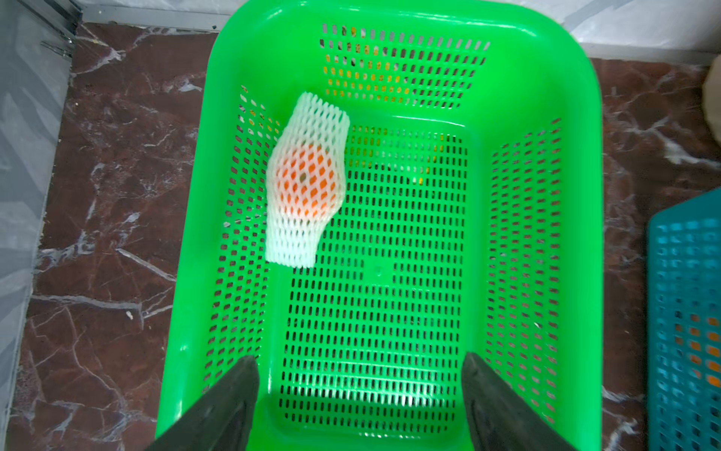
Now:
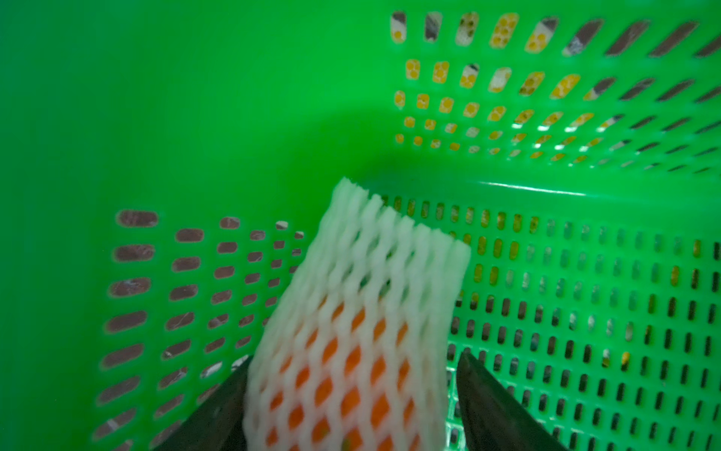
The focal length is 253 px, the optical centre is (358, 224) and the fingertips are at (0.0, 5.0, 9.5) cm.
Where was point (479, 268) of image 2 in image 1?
[365, 150]
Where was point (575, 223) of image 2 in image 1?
[401, 130]
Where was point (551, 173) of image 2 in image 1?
[388, 106]
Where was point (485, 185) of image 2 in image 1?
[363, 113]
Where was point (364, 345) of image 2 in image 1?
[315, 140]
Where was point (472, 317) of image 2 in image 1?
[363, 170]
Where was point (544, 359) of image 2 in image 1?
[392, 184]
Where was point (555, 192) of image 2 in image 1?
[392, 116]
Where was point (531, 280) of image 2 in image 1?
[385, 154]
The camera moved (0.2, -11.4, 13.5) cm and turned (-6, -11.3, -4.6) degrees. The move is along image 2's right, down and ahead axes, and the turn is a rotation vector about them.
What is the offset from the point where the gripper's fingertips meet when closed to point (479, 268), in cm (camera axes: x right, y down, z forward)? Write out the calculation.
Same point in image 1: (365, 150)
Lens distortion: small, but non-square pixels can throw off triangulation
Estimated depth ≈ 11.7 cm
Right of the camera = (x - centre x) · depth / focal length = (479 - 358) · 11.7 / 253 = 5.6 cm
Down from the camera = (y - centre y) · depth / focal length = (268 - 224) · 11.7 / 253 = 2.0 cm
From the fingertips = (right, down, depth) - fingertips = (5.6, 2.0, 11.7) - (0.0, 5.0, 9.5) = (5.6, -3.0, 2.2) cm
If I closed now, would that point be between the fingertips? no
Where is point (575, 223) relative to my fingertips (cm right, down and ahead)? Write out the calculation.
Same point in image 1: (401, 130)
Lens distortion: small, but non-square pixels can throw off triangulation
Estimated depth ≈ 10.7 cm
Right of the camera = (x - centre x) · depth / focal length = (575 - 358) · 10.7 / 253 = 9.2 cm
Down from the camera = (y - centre y) · depth / focal length = (223 - 224) · 10.7 / 253 = 0.0 cm
From the fingertips = (right, down, depth) - fingertips = (9.2, 0.0, 10.7) - (0.0, 5.0, 9.5) = (9.2, -5.0, 1.2) cm
If I closed now, would that point be between the fingertips? no
